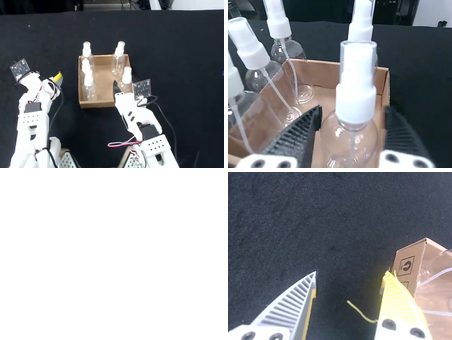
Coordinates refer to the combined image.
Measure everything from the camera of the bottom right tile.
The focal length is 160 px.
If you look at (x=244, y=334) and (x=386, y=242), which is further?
(x=386, y=242)

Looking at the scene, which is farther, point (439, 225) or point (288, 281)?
point (439, 225)

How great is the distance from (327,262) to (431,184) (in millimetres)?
241

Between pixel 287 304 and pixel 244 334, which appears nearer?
pixel 244 334

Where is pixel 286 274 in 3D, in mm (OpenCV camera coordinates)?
(-53, 22, 168)

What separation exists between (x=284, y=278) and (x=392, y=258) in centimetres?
13.9

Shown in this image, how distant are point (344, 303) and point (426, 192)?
0.232 metres

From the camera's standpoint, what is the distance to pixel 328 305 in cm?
17.3

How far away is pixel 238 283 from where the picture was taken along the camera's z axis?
15.4cm

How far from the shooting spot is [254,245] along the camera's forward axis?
0.167 meters

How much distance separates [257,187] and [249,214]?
3.6 centimetres

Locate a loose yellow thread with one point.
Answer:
[359, 312]

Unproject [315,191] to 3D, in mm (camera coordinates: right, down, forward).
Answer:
(-27, -81, 205)

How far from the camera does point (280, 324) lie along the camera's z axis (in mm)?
83

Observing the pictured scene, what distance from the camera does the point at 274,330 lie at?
72 mm

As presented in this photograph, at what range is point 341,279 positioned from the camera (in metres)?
0.185

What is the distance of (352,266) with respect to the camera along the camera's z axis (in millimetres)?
193

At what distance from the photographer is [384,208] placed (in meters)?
0.231
